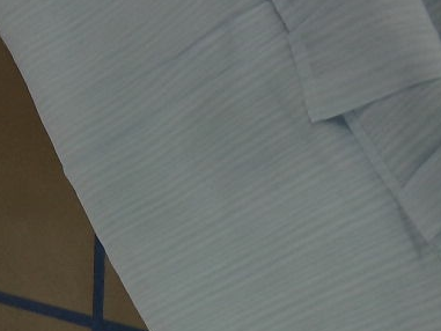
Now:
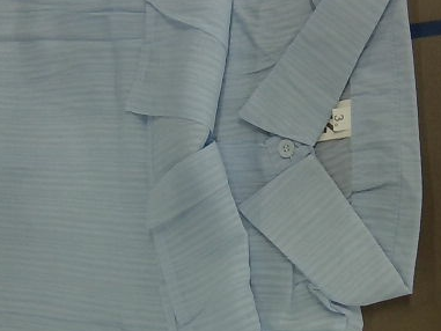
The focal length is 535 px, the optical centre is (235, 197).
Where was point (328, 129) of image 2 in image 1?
out of view
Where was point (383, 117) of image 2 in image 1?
out of view
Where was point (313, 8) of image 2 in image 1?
out of view
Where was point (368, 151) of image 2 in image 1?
out of view
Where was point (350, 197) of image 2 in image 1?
out of view
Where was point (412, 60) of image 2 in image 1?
out of view
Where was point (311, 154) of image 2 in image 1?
out of view
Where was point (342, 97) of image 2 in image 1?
out of view
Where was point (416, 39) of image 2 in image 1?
out of view
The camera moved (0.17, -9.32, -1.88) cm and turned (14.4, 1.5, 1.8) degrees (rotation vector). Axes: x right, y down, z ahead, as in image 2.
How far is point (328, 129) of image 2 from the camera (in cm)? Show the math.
In image 1: out of view, so can't triangulate
Estimated depth ~ 35.3 cm
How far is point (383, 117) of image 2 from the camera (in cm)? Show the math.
In image 1: out of view, so can't triangulate
Estimated depth ~ 33.7 cm
